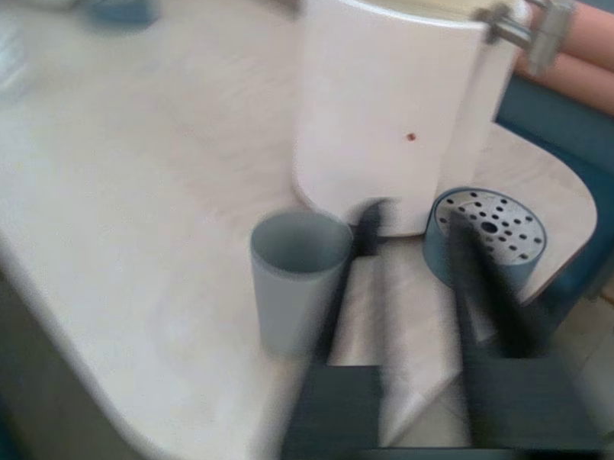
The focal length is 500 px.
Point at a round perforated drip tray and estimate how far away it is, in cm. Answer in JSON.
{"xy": [506, 222], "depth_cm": 52.7}
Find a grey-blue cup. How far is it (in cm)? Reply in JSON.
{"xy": [299, 239], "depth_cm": 40.1}
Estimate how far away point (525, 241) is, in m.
0.507
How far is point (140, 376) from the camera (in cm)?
38.3
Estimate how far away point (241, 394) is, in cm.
38.5
